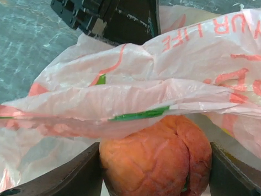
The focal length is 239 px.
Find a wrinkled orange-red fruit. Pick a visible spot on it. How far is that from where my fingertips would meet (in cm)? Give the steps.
Where the fingertips would meet: at (156, 147), depth ~ 14.9 cm
Wrinkled orange-red fruit: at (154, 171), depth ~ 10.6 cm
Ahead = object depth - fingertip depth = 10.6 - 14.9 = -4.3 cm
Right of the fingertips ~ 0.0 cm
Down from the fingertips ~ 0.6 cm
Distance = sqrt(ahead**2 + right**2 + down**2) = sqrt((-4.3)**2 + 0.0**2 + 0.6**2) = 4.3 cm
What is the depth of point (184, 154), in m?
0.113
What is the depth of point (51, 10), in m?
0.280
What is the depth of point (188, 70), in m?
0.177
